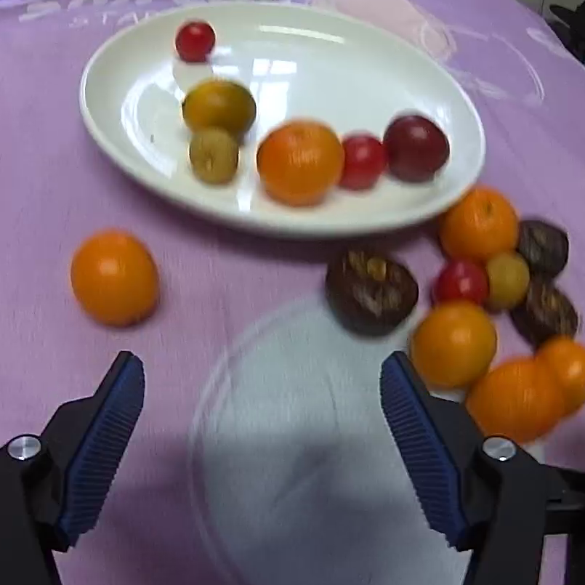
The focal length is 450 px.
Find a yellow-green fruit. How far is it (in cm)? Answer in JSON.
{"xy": [216, 103], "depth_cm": 22.9}
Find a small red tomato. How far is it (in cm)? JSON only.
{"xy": [366, 158], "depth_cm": 22.6}
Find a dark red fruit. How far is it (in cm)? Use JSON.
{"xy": [414, 142], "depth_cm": 22.9}
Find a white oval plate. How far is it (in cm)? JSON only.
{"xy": [338, 70], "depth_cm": 32.6}
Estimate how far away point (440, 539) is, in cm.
14.0
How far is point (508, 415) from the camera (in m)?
0.146
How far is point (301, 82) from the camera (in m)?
0.310
